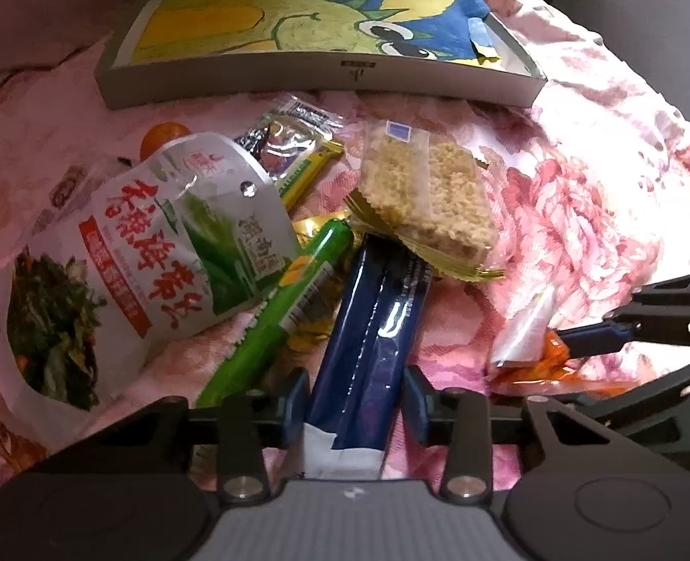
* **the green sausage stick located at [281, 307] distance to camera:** 158mm
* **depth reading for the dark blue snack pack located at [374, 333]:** 155mm
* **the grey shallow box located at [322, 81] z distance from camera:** 241mm
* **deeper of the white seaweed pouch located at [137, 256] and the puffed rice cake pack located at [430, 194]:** The puffed rice cake pack
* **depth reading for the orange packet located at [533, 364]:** 161mm
